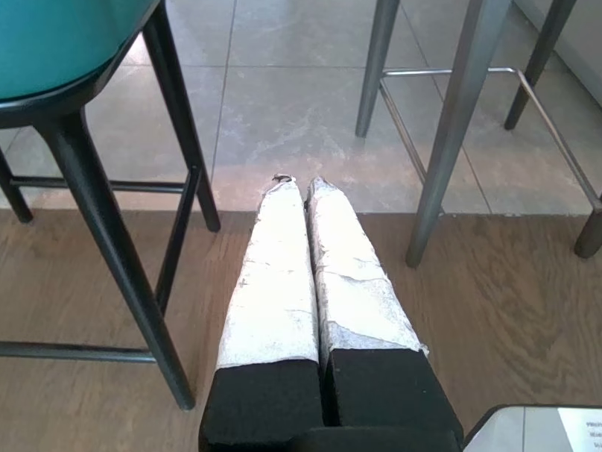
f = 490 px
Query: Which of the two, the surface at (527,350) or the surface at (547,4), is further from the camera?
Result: the surface at (547,4)
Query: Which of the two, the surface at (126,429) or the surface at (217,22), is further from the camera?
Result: the surface at (217,22)
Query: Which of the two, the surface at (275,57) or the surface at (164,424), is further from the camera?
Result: the surface at (275,57)
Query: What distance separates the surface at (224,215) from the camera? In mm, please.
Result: roughly 1039mm
